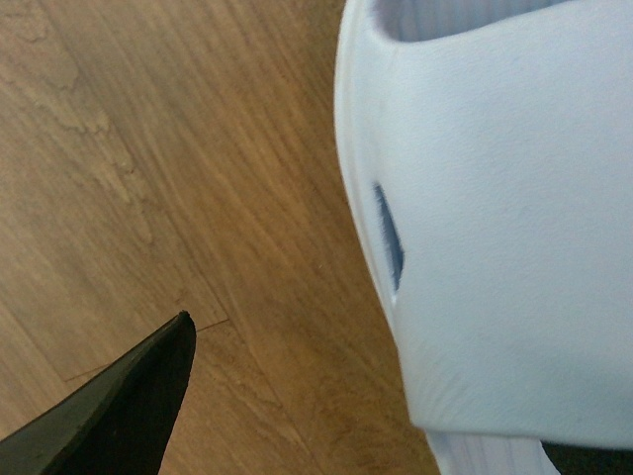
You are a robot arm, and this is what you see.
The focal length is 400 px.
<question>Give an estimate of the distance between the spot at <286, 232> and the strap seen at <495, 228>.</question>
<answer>I'd say 8.1 cm.</answer>
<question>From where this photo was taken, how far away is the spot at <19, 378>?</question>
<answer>It's roughly 20.6 cm from the lens.</answer>
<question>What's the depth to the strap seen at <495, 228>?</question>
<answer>Its depth is about 7.0 cm.</answer>
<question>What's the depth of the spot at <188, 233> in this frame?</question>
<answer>Maybe 14.8 cm.</answer>
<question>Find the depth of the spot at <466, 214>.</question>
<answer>It's about 7.2 cm away.</answer>
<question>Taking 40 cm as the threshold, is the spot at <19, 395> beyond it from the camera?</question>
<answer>no</answer>
